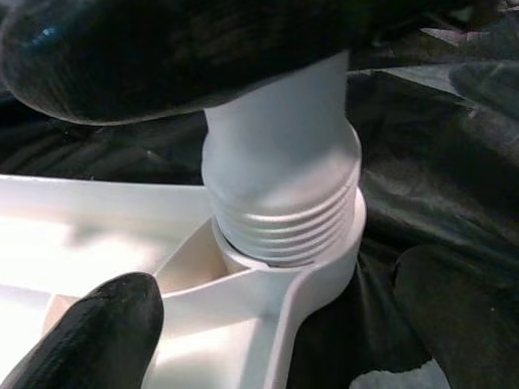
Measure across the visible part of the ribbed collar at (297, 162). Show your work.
True span ≈ 4.4 cm
Edge pixels: (203, 176), (361, 153)
Span in pixels = √((361 - 203)² + (176 - 153)²) = 160 px
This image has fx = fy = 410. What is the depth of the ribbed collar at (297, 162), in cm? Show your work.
Distance from the camera = focal length × true span / span in pixels = 410 × 4.4 / 160 = 11.3 cm
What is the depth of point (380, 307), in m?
0.147
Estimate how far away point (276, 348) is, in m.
0.124
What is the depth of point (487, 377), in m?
0.072
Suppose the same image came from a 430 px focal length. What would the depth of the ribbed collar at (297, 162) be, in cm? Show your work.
Distance from the camera = focal length × true span / span in pixels = 430 × 4.4 / 160 = 11.8 cm
